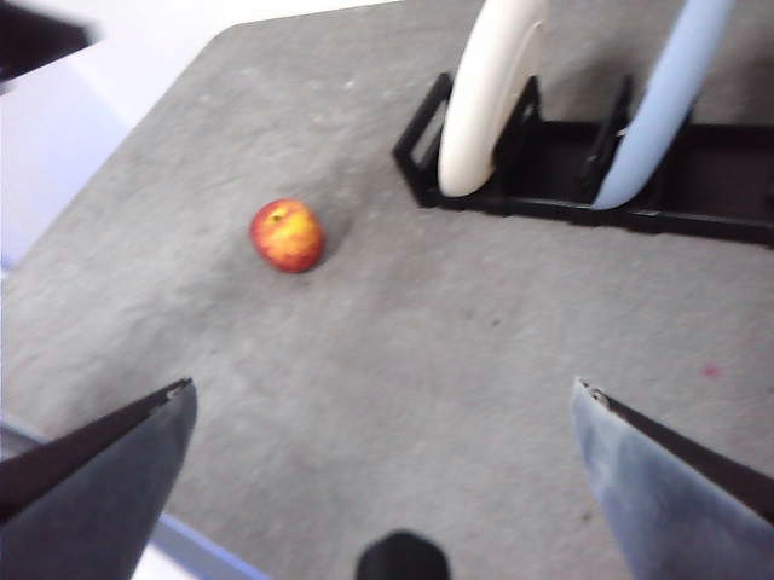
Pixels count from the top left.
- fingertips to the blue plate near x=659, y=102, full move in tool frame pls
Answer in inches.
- In the end effector's frame, the offset from the fingertips to the blue plate near x=659, y=102 is 6.2 in right, 2.3 in up and 9.0 in forward.
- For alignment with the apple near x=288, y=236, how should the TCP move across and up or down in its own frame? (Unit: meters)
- In the gripper's own frame, pointing the fingers straight at the apple near x=288, y=236 calls for a shift of 0.107 m left and 0.075 m down.
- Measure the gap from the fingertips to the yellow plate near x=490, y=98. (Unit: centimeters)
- The distance separating the yellow plate near x=490, y=98 from the fingertips is 33.0 cm.
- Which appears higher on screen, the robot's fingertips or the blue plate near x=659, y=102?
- The blue plate near x=659, y=102 is higher in the 2D image.
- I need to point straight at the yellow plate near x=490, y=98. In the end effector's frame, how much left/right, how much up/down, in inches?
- Aligning the claw with the yellow plate near x=490, y=98 in the gripper's frame takes 2.8 in right and 2.3 in up.
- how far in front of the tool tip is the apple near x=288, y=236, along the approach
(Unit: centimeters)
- The along-axis distance from the fingertips to the apple near x=288, y=236 works out to 40.9 cm.
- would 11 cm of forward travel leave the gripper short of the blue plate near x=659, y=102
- yep
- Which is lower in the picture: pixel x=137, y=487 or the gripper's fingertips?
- In the picture, pixel x=137, y=487 appears lower than the gripper's fingertips.
